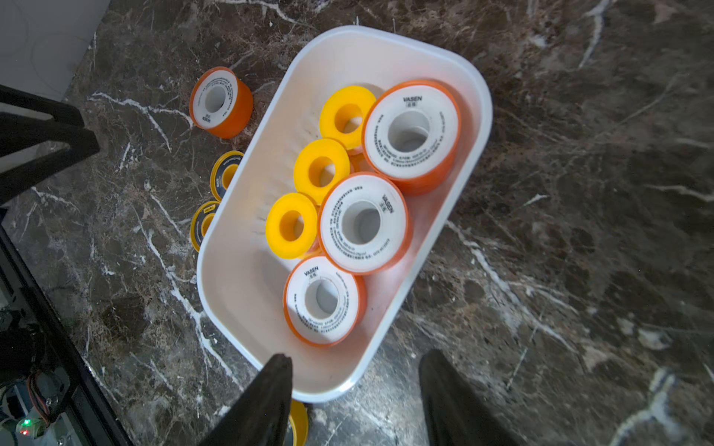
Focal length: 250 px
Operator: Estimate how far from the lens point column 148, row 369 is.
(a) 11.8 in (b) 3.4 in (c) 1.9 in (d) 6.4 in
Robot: a
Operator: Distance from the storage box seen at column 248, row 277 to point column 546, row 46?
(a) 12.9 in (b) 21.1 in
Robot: a
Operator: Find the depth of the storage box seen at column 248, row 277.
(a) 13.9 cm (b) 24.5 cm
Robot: b
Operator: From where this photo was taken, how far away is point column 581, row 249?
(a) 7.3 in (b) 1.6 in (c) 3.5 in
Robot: a
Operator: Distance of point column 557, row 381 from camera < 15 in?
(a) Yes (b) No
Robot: a
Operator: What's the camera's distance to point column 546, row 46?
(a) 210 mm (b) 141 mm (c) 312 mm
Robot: a
